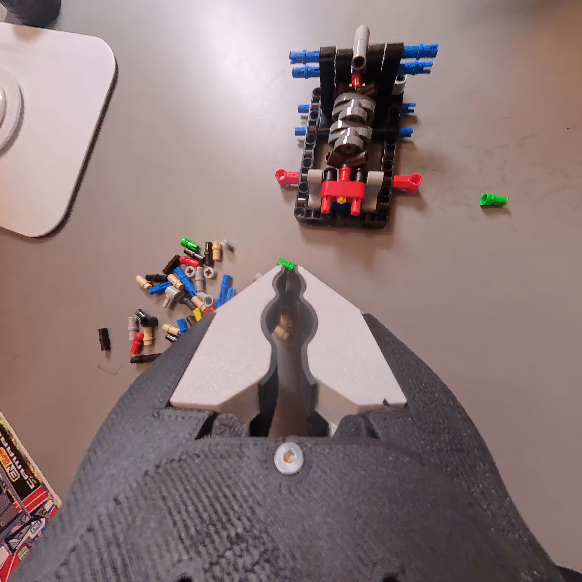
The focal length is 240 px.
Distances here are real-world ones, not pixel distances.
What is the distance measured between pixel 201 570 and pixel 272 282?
9.1cm

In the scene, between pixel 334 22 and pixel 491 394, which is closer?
pixel 491 394

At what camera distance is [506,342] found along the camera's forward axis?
13.5cm

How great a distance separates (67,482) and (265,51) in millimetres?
339

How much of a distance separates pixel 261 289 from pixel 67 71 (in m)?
0.26

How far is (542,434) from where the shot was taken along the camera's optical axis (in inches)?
5.07

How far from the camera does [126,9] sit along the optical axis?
198 mm

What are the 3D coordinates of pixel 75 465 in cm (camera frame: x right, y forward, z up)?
(-15.5, 17.5, -12.5)

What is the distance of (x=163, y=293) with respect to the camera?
17.4 centimetres

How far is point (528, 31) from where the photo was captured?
145 millimetres

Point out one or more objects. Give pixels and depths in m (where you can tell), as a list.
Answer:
- small green pin [286,263]
- half-built black frame model [349,132]: 0.126 m

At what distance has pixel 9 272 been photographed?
0.654 ft

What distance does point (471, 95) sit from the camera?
148 millimetres

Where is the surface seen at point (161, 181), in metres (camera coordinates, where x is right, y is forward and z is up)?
(-0.096, 0.182, 0.082)

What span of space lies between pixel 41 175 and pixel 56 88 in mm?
74

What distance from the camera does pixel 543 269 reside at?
0.442 ft

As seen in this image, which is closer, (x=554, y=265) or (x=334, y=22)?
(x=554, y=265)

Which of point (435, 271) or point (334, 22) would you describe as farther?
point (334, 22)
